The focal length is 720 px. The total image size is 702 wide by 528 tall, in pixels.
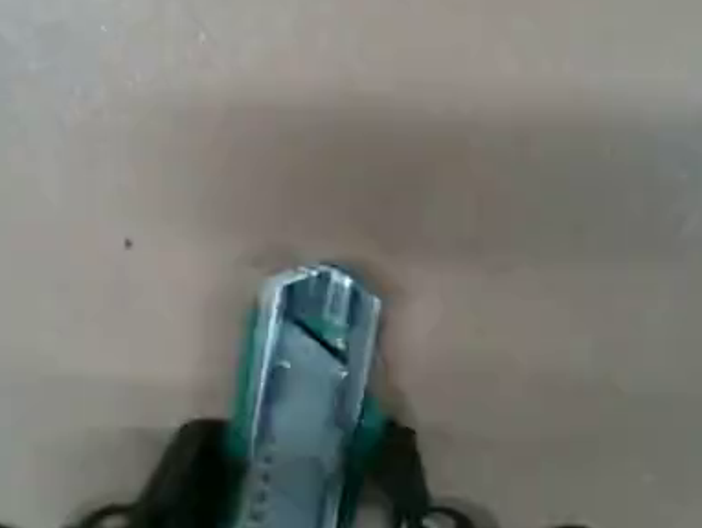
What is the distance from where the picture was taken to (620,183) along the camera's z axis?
0.490 ft

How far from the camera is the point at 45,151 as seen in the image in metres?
0.145

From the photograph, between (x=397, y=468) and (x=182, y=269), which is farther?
(x=182, y=269)

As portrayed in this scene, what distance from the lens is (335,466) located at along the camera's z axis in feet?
0.476

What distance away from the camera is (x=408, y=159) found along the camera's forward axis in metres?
0.148

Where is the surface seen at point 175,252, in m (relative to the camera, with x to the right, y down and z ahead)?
(-0.037, -0.002, 0.151)

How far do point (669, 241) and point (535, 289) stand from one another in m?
0.030

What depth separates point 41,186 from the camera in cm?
14.7

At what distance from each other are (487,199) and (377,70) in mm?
35

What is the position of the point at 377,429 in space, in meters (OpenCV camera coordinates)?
(0.005, 0.033, 0.146)

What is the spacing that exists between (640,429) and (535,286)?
1.63 inches

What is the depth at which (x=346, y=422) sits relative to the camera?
0.144 meters

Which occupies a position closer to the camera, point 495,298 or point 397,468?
point 397,468

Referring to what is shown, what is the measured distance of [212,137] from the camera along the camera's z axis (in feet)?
0.478

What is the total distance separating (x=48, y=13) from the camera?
14.0cm

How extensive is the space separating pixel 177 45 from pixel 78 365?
72mm

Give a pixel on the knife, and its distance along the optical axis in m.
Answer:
[294,462], 0.144 m
